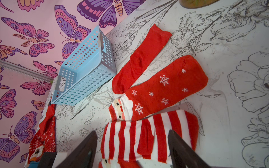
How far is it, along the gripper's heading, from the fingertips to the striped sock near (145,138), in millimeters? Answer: ~65 millimeters
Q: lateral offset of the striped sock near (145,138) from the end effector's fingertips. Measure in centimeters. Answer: 2.7 centimeters right
